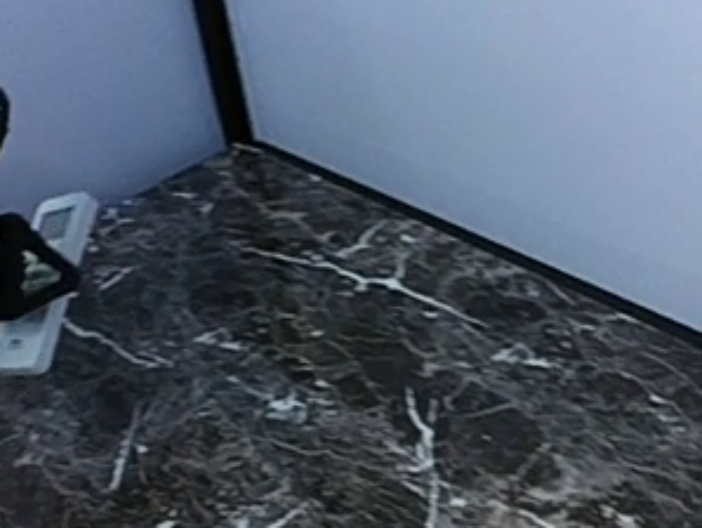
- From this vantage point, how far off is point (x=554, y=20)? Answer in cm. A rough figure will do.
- 58cm
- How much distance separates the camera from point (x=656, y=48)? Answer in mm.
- 529mm
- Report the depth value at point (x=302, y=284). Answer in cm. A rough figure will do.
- 73cm
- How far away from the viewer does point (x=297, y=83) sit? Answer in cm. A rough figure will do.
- 89cm
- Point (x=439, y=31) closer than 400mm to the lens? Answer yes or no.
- No
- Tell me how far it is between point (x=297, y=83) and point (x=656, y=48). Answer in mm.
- 460mm
